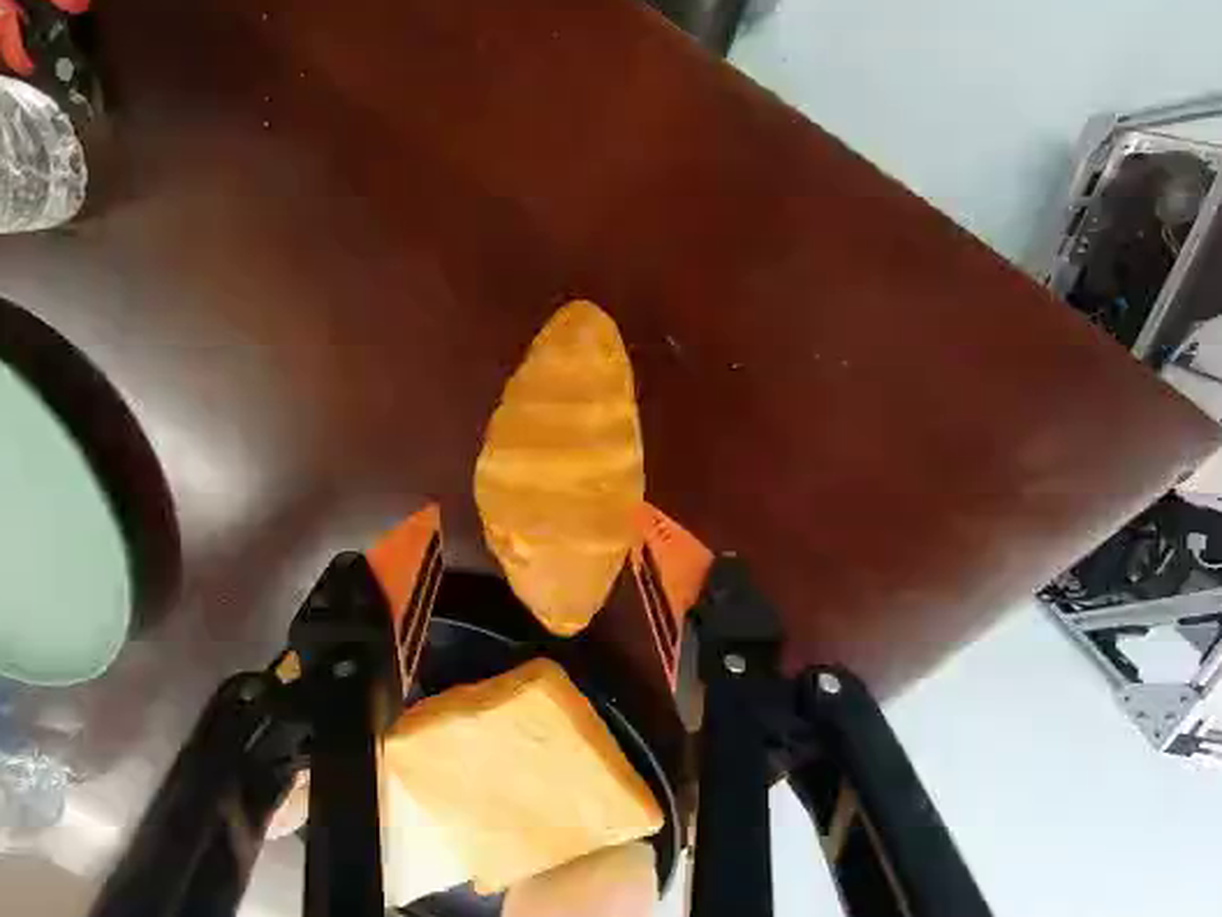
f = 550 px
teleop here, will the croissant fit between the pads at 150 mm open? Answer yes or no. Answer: Yes.
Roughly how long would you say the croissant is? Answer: ~131 mm.
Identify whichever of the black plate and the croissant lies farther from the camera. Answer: The black plate.
